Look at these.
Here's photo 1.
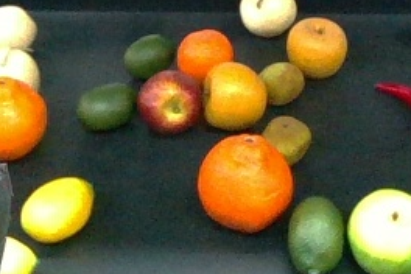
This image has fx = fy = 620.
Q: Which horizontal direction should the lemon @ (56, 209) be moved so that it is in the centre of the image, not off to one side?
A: Right
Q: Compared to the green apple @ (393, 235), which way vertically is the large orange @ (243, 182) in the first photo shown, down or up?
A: Up
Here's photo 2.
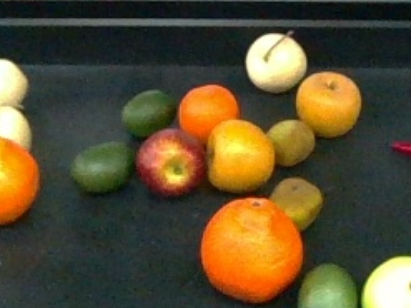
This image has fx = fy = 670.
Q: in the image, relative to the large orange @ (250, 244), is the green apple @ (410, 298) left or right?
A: Right
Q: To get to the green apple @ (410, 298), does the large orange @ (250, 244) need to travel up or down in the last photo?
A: Down
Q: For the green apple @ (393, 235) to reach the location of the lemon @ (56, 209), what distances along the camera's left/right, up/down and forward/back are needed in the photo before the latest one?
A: 32.5 cm to the left; 1.5 cm up; 4.0 cm forward
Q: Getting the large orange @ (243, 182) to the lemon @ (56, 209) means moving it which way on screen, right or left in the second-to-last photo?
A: Left
